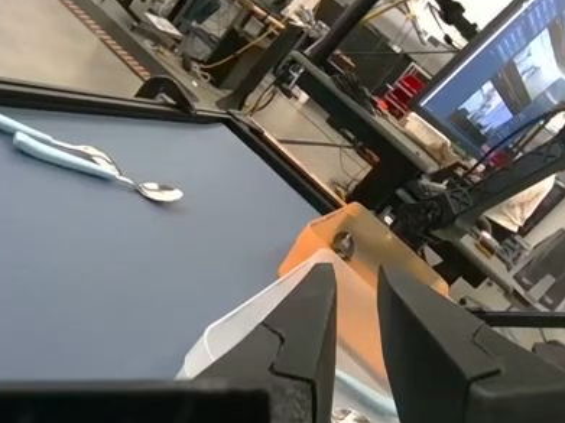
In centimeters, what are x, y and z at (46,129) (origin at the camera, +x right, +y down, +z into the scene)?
(-22.0, -7.7, 45.1)

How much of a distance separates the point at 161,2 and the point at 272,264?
372.4 cm

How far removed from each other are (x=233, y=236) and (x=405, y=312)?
0.447m

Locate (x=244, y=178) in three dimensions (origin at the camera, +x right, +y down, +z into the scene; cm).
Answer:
(-5.3, -4.8, 68.2)

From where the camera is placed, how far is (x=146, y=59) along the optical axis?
3.201 m

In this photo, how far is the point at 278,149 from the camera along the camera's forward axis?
85.8cm

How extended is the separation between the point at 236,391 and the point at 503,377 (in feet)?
0.126

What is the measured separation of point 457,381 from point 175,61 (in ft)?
12.268

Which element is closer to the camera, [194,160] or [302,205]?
[194,160]

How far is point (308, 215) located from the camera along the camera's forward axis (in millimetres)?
736

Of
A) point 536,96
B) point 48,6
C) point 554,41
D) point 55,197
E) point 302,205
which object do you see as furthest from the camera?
point 48,6

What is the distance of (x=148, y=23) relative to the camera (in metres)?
3.514

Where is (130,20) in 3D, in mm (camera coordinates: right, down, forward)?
(-1135, -1436, 3568)

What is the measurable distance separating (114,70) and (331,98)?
7.022 ft

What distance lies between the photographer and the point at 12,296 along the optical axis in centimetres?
28.7

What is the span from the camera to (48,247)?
336 mm

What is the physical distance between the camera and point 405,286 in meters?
0.090

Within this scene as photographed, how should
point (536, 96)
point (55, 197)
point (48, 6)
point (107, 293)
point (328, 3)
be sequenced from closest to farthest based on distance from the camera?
point (107, 293) → point (55, 197) → point (536, 96) → point (48, 6) → point (328, 3)

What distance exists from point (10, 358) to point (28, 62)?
2.338 meters

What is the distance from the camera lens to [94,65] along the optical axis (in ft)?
8.873

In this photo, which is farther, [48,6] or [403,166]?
[48,6]

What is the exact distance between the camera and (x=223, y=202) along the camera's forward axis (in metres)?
0.569

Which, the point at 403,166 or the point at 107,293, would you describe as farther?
the point at 403,166
